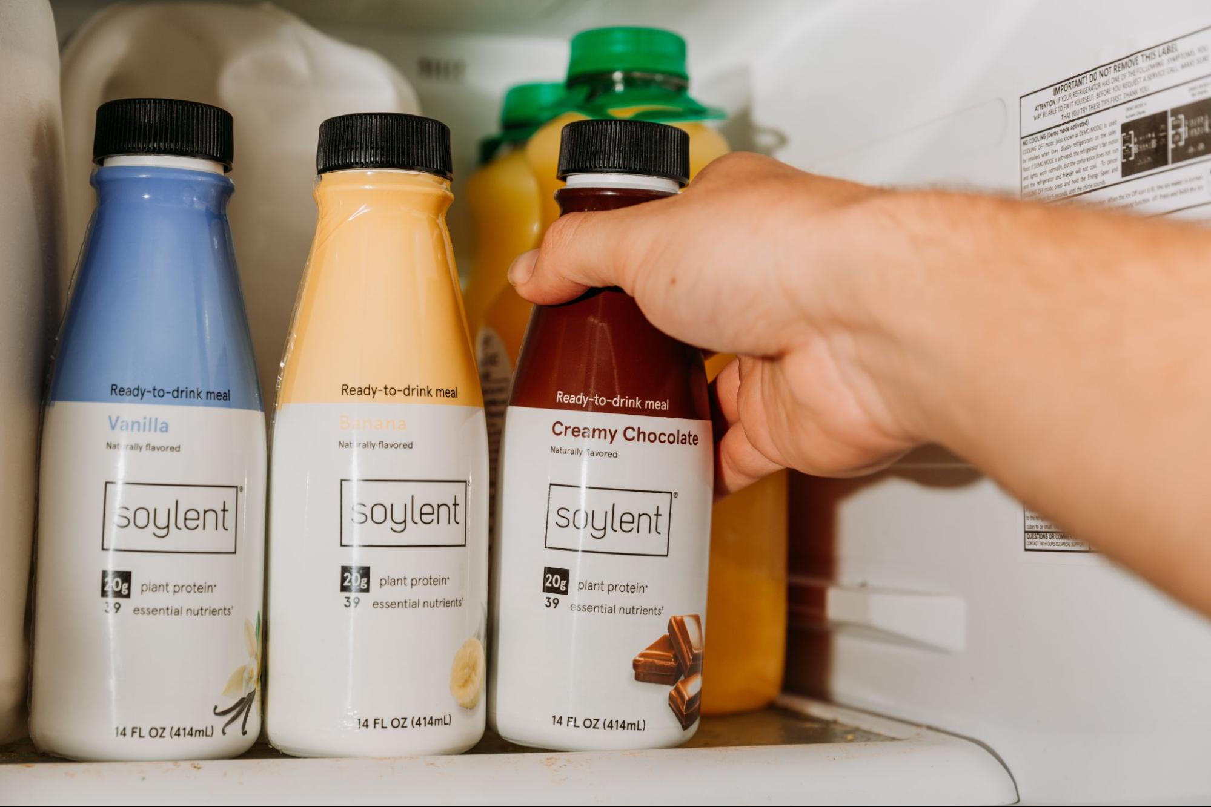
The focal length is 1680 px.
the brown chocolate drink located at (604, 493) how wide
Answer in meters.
Approximately 0.065m.
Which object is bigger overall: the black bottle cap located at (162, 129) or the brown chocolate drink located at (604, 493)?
The brown chocolate drink.
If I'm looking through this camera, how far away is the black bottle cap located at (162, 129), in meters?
Approximately 0.499m.
